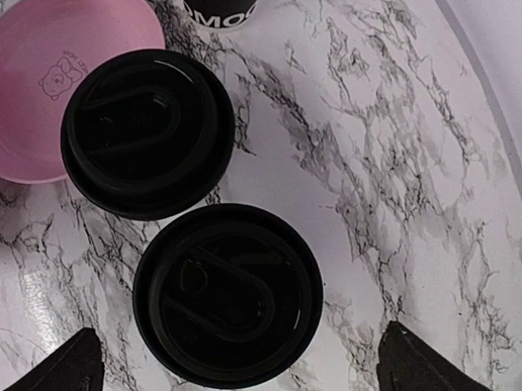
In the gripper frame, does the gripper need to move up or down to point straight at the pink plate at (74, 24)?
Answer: Shift up.
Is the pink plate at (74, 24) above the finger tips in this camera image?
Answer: Yes.
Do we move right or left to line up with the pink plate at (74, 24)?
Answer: Looks like left.
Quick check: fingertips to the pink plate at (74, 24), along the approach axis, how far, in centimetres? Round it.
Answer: The pink plate at (74, 24) is 26 cm ahead.
